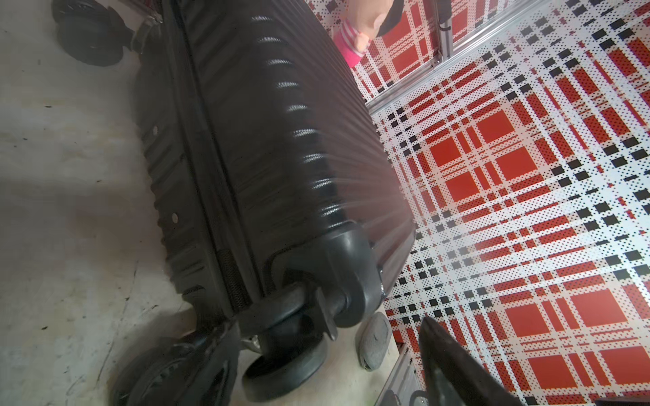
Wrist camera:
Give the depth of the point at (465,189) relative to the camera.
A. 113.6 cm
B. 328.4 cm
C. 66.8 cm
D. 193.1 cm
C.
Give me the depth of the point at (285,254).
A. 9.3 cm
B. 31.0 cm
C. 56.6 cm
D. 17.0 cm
D.
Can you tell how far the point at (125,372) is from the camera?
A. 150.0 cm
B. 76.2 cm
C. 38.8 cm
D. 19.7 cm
D.
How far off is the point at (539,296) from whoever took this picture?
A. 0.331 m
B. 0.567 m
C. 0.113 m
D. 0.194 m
B.
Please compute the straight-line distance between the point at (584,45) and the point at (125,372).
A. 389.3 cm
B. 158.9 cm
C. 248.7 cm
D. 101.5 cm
D.
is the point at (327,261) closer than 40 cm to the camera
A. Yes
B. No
A.
